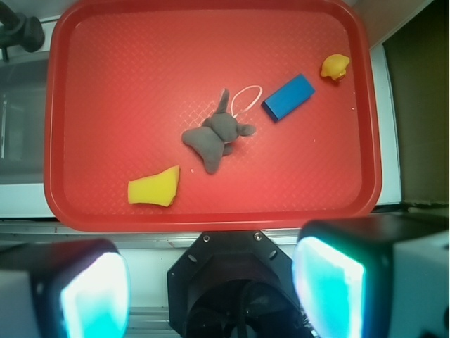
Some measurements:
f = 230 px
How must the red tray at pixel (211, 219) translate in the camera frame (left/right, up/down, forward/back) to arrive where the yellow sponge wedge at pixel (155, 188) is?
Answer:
Left 6.2 cm, then up 3.7 cm, then back 1.3 cm.
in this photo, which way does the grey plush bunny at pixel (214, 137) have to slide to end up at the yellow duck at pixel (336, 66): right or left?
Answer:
Right.
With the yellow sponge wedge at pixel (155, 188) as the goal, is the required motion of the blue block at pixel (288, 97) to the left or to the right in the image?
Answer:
Left.
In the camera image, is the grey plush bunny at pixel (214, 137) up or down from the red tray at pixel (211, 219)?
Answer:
Up.
